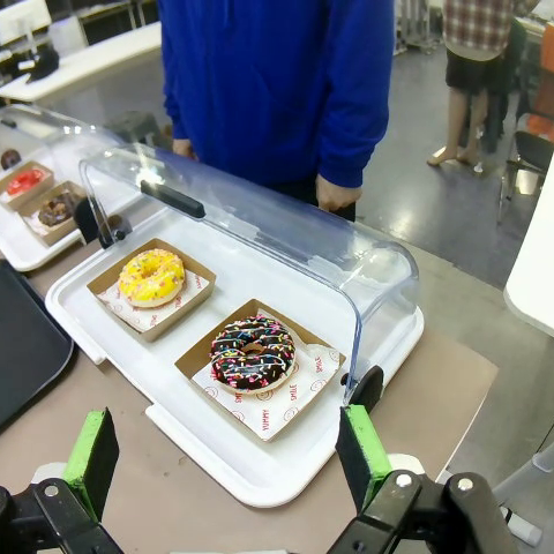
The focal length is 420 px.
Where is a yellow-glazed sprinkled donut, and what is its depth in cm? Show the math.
Pixel: (151, 279)
Edges: (121, 289), (183, 268)
Size in pixels = sqrt((183 - 121)^2 + (289 - 268)^2) = 65 px
Actual size ≈ 9.1 cm
Distance from the camera = focal length * actual size / size in pixels = 420 * 9.1 / 65 = 58.8 cm
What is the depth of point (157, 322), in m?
0.526
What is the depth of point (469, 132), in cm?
219.1
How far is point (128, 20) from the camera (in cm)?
360.7
